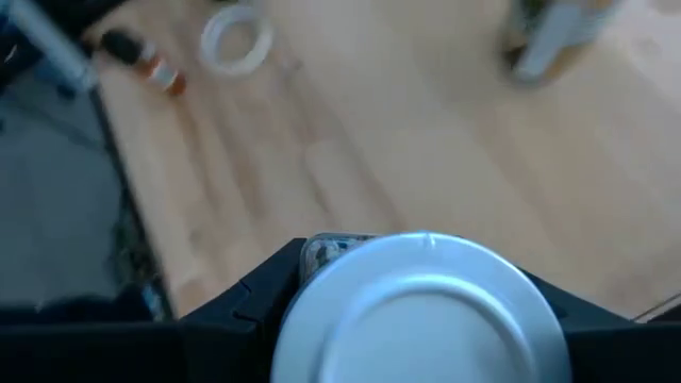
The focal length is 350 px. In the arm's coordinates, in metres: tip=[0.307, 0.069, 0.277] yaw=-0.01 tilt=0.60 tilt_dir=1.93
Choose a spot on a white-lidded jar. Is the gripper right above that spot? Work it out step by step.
White-lidded jar: pixel (418, 309)
Spot straight below the gripper: (380, 252)
Error right in the image: about 0.013 m
Error up in the image: about -0.010 m
Image right, in the arm's axes = (cos(yaw), sin(yaw)) = (cos(-0.01), sin(-0.01)) = (1.000, -0.010)
Image up, in the arm's axes = (-sin(yaw), cos(yaw)) = (0.010, 1.000)
Move = error right * image right + error up * image up = 0.013 * (1.000, -0.010) + (-0.010) * (0.010, 1.000) = (0.013, -0.010) m
Target = tip + move = (0.307, 0.069) + (0.013, -0.010) = (0.320, 0.059) m
Distance to move = sqrt(0.013^2 + (-0.010)^2) = 0.016 m
Lined up (within 0.02 m)? 0.016 < 0.02, so yes
